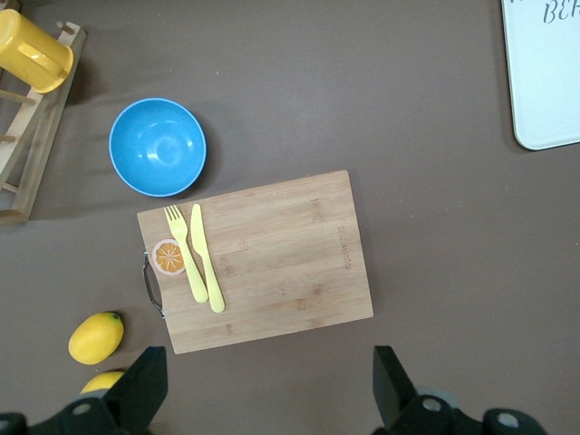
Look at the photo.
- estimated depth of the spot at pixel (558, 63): 51.9 centimetres
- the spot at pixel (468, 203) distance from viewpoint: 54.8 centimetres
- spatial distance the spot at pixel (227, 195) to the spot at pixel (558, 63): 53.3 centimetres
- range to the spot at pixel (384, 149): 53.7 centimetres
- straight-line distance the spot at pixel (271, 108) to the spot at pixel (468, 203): 34.0 centimetres
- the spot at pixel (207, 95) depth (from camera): 52.4 centimetres
